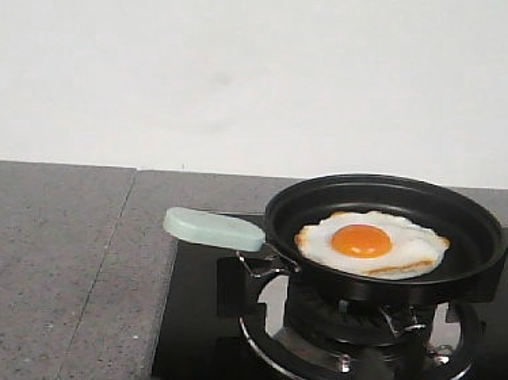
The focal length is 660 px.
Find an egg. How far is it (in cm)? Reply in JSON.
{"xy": [370, 244], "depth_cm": 45.3}
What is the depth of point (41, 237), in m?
0.589
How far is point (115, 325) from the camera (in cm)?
49.0
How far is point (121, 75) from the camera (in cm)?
66.5
